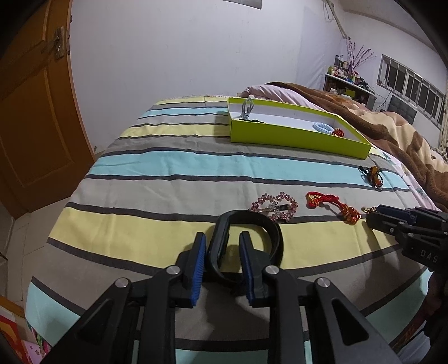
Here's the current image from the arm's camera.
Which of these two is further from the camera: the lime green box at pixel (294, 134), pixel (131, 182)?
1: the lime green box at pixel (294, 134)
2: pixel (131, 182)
1
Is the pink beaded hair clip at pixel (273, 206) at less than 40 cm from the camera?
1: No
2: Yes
2
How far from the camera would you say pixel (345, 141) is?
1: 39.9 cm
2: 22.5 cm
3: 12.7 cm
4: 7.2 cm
2
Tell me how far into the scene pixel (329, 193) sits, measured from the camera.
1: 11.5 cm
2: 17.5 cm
2
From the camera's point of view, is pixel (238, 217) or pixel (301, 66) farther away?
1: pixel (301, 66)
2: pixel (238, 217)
1
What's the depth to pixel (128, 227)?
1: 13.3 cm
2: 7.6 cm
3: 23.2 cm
1
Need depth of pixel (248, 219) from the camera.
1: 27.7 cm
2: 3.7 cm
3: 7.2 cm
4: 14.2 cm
4
